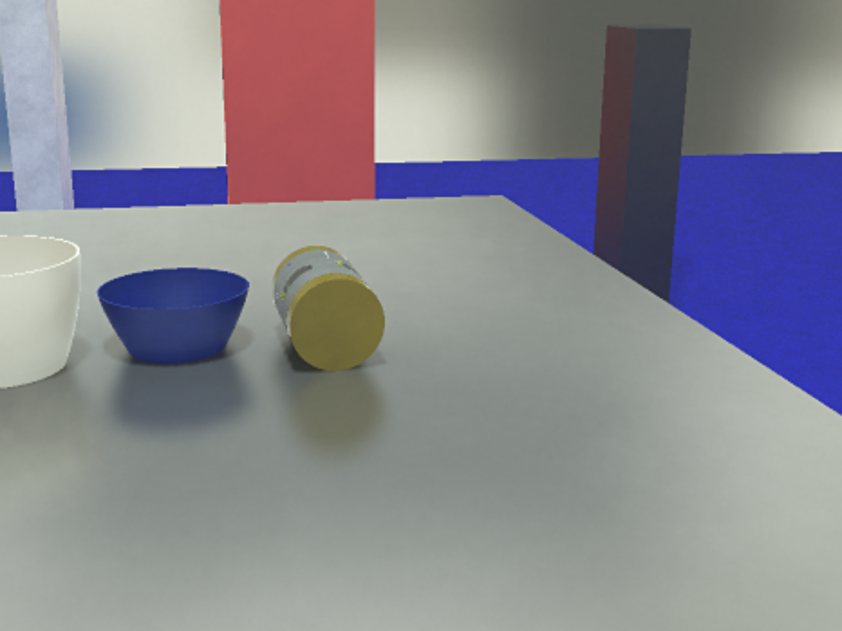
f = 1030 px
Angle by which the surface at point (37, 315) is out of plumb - 9 deg
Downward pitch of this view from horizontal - 18 deg
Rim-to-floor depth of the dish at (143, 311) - 4.0 cm
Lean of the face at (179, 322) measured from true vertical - 19 deg
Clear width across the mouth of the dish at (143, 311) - 10.1 cm
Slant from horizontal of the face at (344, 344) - 90 deg
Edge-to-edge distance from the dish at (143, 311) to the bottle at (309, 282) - 1.9 cm
